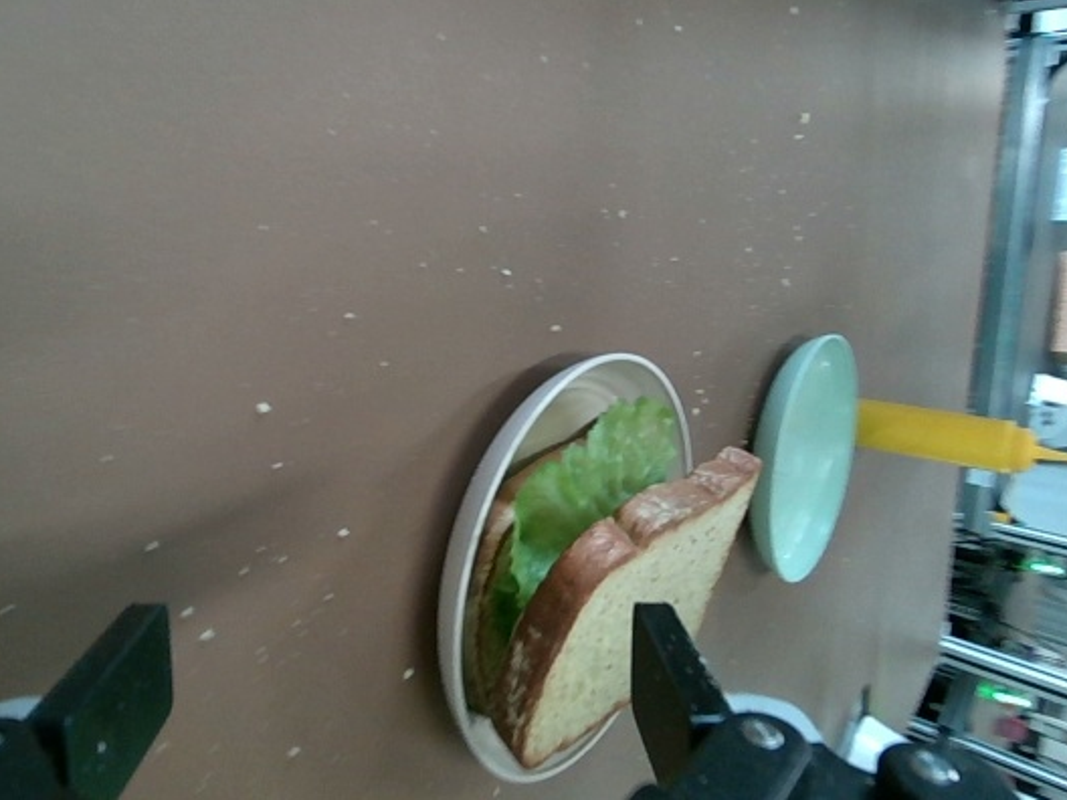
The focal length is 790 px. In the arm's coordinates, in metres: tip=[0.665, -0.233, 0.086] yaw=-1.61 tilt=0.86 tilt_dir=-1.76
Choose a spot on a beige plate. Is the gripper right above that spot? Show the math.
Beige plate: pixel (471, 528)
Where the gripper would land: (165, 497)
Offset right in the image ≈ 0.107 m
Offset up in the image ≈ -0.042 m
Image right, in the arm's axes = (cos(yaw), sin(yaw)) = (cos(-1.61), sin(-1.61)) = (-0.039, -0.999)
Image up, in the arm's axes = (-sin(yaw), cos(yaw)) = (0.999, -0.039)
Move = offset right × image right + offset up × image up = 0.107 × (-0.039, -0.999) + (-0.042) × (0.999, -0.039) = (-0.046, -0.105) m
Goal = tip + move = (0.665, -0.233) + (-0.046, -0.105) = (0.619, -0.338) m
Distance to move = √((-0.046)² + (-0.105)²) = 0.115 m
Lined up (within 0.02 m)? 0.115 ≥ 0.02, so no
